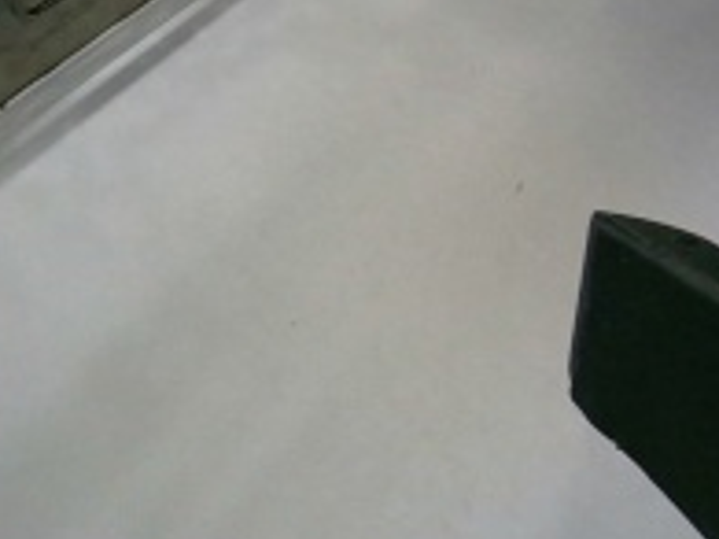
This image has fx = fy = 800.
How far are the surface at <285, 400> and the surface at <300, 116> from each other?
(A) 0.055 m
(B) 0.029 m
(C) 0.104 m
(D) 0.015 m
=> C
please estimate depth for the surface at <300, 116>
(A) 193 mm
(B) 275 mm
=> B
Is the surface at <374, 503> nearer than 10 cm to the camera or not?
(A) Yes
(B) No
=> B
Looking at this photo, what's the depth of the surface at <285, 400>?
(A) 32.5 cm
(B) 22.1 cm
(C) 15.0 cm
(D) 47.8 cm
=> B
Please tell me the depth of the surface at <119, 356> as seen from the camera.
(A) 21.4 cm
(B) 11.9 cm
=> A
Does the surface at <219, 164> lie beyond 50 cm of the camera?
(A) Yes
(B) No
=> B
